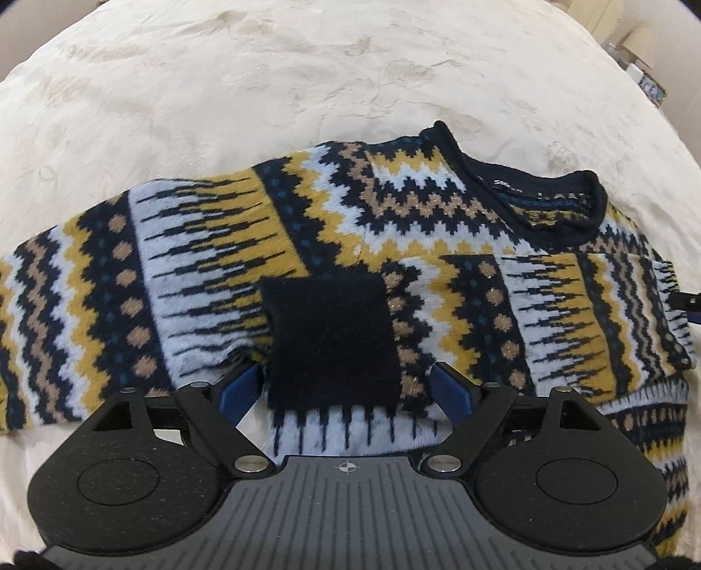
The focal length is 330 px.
When the surface at <261, 381> and the surface at <338, 137> are compared by distance to the camera, the closer is the surface at <261, 381>.
From the viewpoint of this photo, the surface at <150, 157> is 17.4 cm away.
Of the surface at <466, 53> and the surface at <422, 233>, the more distant from the viewpoint is the surface at <466, 53>.
The estimated distance from the surface at <422, 233> to the surface at <338, 137> is 8.9 cm.
The camera is separated from the surface at <370, 382> by 14.1 cm.
A straight line from the surface at <466, 53> to the surface at <261, 381> would be 43.9 cm long.
